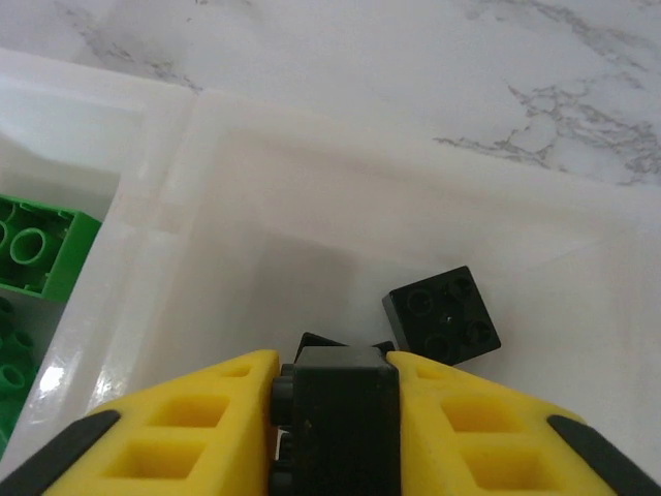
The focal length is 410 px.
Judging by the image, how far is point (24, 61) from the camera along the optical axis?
101 mm

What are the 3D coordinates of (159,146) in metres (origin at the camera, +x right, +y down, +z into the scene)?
(-0.040, -0.023, 0.094)

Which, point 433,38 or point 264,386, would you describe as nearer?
point 264,386

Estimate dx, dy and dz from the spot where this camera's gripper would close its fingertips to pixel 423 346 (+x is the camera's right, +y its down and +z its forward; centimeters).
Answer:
(3.1, 0.5, 4.3)

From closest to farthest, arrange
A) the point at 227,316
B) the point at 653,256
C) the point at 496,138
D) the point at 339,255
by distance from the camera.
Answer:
1. the point at 653,256
2. the point at 227,316
3. the point at 339,255
4. the point at 496,138

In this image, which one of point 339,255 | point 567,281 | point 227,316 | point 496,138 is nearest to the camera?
point 567,281

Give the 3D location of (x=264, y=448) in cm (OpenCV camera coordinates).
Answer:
(-1.2, 3.8, 7.5)

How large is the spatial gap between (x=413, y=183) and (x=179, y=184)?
5.5cm

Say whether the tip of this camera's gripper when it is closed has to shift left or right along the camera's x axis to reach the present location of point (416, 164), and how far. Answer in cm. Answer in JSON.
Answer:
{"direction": "right", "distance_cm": 2.0}

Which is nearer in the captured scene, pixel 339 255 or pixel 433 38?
pixel 339 255

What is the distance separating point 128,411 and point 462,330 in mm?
106

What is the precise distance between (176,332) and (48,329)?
100 millimetres

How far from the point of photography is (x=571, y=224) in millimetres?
101

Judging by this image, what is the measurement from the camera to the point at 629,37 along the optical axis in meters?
0.205

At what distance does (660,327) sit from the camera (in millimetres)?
87

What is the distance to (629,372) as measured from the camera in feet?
0.298

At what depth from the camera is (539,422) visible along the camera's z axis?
0.062 metres

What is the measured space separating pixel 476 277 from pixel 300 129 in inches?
3.90

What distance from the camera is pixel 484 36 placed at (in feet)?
0.666

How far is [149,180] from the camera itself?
9.2 cm

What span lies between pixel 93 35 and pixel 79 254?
12.5cm

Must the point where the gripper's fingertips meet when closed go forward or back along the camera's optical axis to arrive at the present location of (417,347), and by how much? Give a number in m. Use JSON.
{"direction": "forward", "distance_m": 0.044}

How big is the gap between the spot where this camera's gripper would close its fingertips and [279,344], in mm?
67

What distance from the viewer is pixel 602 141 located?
7.42 inches

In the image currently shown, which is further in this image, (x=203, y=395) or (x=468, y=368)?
(x=468, y=368)

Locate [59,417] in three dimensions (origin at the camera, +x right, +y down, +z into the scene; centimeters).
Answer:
(-5.3, 3.4, 7.8)

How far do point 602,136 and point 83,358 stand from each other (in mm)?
222
